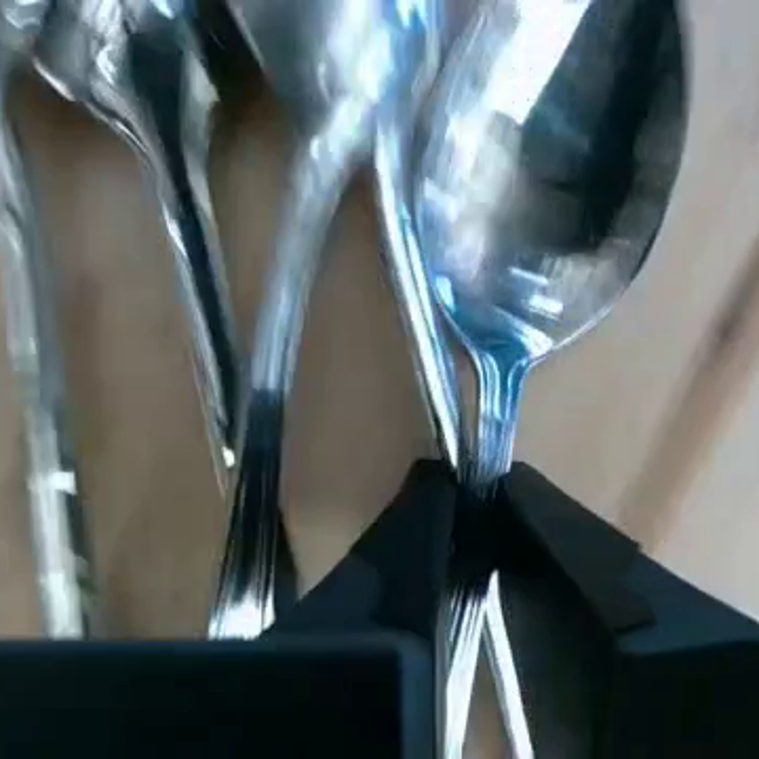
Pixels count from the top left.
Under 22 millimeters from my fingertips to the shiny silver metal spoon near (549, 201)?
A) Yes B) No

B) No

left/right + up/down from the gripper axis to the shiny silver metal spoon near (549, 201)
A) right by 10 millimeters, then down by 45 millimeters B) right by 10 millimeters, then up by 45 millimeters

B) right by 10 millimeters, then up by 45 millimeters

